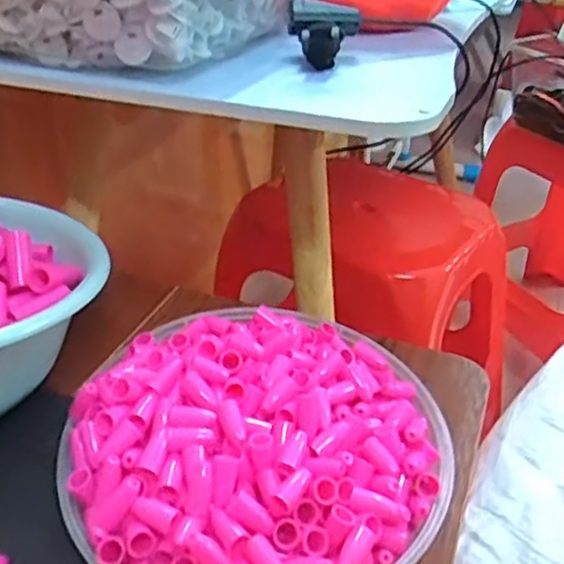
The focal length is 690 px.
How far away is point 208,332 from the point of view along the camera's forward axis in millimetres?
482

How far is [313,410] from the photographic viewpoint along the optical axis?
1.359 feet

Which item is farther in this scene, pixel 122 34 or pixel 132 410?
pixel 122 34

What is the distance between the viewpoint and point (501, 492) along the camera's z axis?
3.051ft

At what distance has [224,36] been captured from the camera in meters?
0.619

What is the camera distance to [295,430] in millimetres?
413

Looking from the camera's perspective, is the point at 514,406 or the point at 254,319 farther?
the point at 514,406

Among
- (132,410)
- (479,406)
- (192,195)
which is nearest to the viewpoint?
(132,410)

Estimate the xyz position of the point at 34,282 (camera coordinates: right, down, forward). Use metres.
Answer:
(-0.175, -0.001, 0.490)

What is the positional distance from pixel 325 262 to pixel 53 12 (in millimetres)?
327

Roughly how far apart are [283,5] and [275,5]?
2.4 centimetres

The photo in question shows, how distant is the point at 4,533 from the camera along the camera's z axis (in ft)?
1.364

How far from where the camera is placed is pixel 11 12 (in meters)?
0.583

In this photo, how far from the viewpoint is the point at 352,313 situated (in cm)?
86.9

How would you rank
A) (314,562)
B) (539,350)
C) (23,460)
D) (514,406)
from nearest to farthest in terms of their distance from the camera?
(314,562), (23,460), (514,406), (539,350)

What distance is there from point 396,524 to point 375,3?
528mm

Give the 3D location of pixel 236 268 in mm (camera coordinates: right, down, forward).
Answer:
(-59, -18, 903)

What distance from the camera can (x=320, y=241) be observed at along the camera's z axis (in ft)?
2.129

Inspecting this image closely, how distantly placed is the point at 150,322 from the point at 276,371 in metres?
0.211

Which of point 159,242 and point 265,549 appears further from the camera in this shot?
point 159,242

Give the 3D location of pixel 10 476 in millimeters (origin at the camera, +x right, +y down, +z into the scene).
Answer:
(-172, 122, 451)

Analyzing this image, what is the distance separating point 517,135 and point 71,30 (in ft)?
2.628

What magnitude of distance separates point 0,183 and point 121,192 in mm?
835
